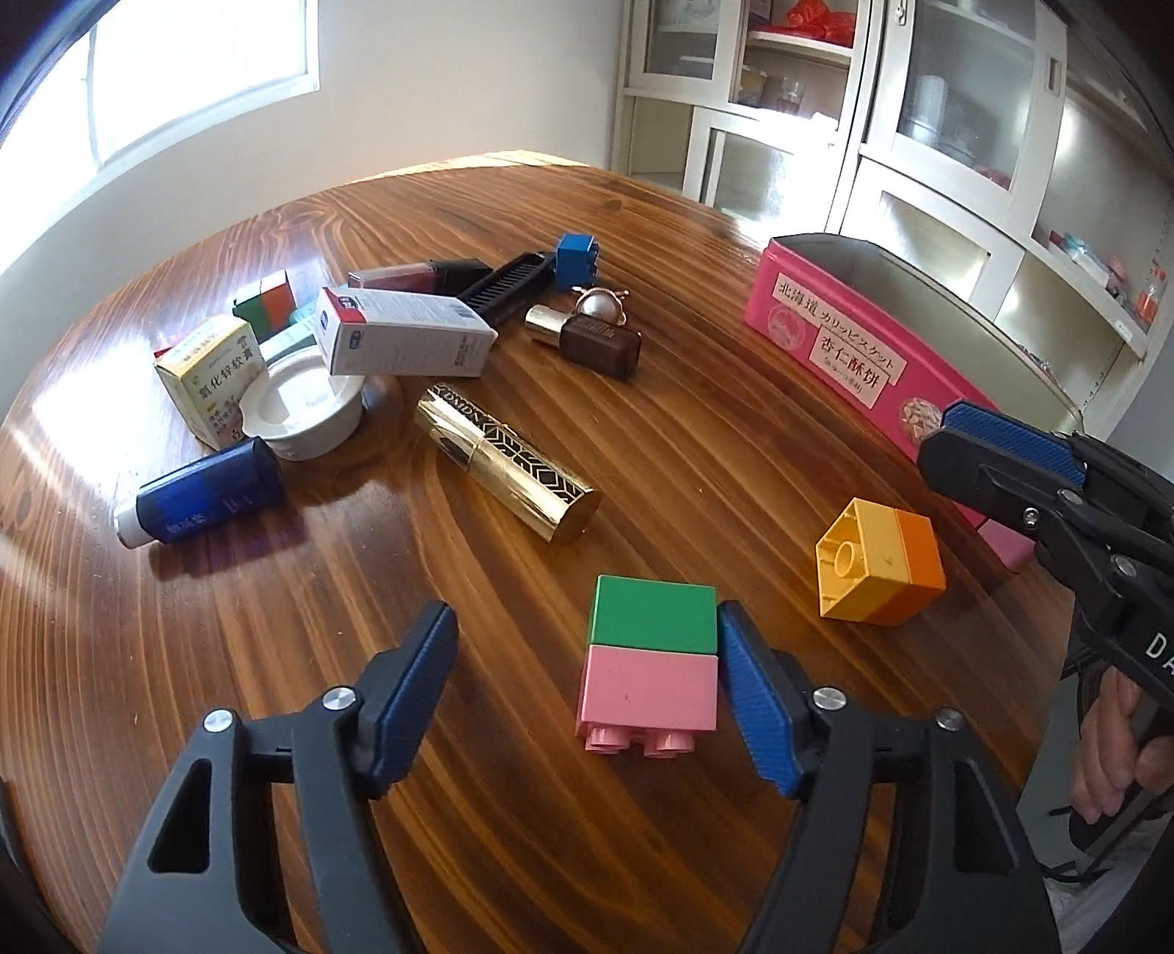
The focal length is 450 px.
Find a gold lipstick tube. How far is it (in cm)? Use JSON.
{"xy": [507, 463], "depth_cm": 14.7}
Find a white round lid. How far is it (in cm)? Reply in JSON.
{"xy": [301, 412], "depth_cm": 16.1}
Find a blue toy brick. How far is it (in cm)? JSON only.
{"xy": [577, 261], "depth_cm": 25.2}
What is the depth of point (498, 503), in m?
0.163
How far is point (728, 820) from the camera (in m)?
0.098
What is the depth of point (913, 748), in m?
0.057
